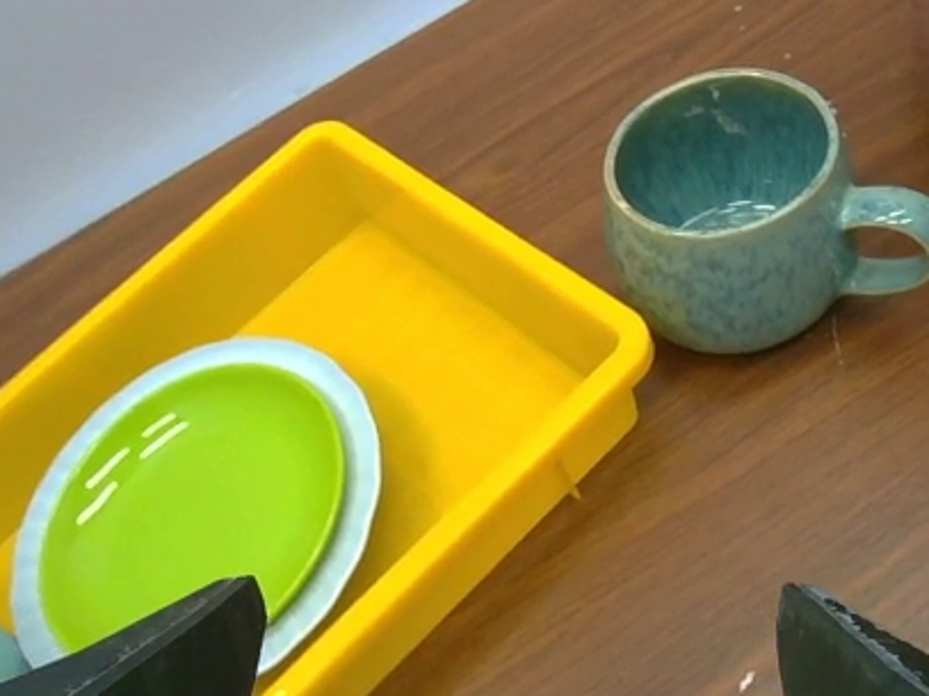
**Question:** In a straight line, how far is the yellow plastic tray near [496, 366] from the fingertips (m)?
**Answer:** Around 0.292 meters, I'd say.

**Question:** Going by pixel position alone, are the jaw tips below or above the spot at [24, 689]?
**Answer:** In the picture, the jaw tips are above the spot at [24, 689].

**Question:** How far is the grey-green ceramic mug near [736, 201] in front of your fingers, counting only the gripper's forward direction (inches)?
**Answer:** 11.2 inches or so.

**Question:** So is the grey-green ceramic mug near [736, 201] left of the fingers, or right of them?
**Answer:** Hmm, right.

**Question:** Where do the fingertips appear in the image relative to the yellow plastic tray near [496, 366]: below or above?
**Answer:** The fingertips appear below the yellow plastic tray near [496, 366] in the image.

